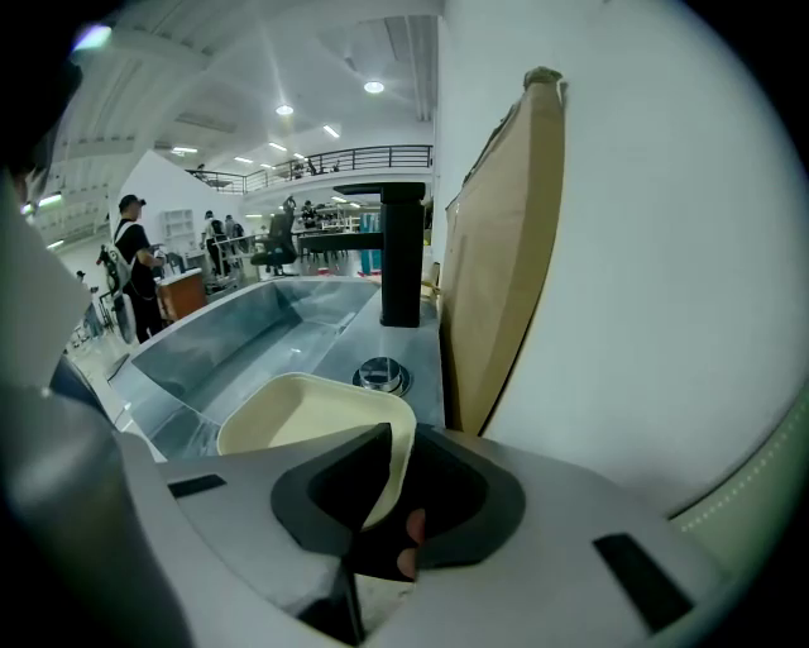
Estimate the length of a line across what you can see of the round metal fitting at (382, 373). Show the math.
True size ≈ 4.5 cm
Opposite edges: (358, 369), (408, 379)
Size in the image = √((408 - 358)² + (379 - 369)²) = 51 px
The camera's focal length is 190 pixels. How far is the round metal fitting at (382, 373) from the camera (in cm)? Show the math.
Distance from the camera = focal length · true size / size in the image = 190 · 4.5 / 51 = 16.8 cm
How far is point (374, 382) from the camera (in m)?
0.152
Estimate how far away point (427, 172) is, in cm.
489.6
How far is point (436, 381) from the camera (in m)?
0.170
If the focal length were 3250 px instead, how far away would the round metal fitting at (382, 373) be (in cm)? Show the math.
Distance from the camera = focal length · true size / size in the image = 3250 · 4.5 / 51 = 286.8 cm
